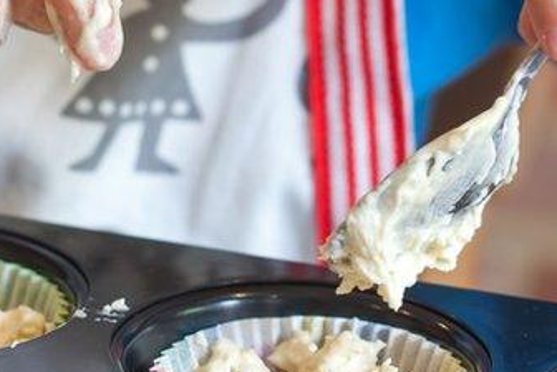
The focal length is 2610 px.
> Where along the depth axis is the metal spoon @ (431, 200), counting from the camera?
51.9 cm
